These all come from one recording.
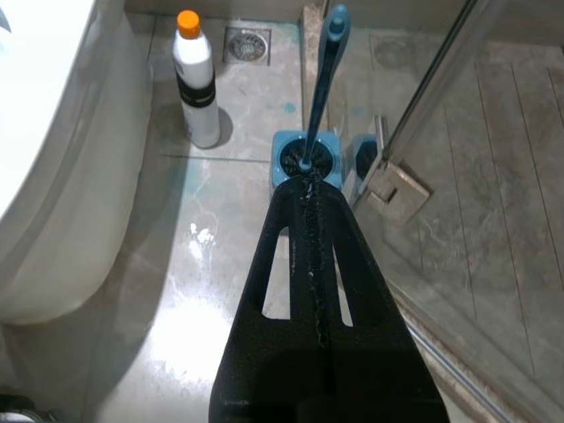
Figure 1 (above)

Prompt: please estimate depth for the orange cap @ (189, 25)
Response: 58.9 cm.

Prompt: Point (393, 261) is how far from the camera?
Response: 67.0 cm.

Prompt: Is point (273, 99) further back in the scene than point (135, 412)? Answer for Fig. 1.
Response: Yes.

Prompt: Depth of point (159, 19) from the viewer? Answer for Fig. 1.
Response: 94.2 cm.

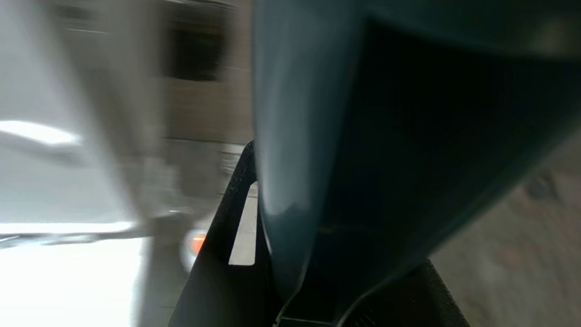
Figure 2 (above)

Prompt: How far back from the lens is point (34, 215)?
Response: 30.3 cm.

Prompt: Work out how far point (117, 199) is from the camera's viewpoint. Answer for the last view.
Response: 30.4 cm.

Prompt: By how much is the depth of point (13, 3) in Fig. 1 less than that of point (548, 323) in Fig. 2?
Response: 47.5 cm.

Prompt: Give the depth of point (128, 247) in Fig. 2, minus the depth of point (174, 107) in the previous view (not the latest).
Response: -47.6 cm.

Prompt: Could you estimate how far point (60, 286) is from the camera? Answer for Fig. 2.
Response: 34.4 cm.

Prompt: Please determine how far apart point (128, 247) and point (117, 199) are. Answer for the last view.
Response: 9.3 cm.

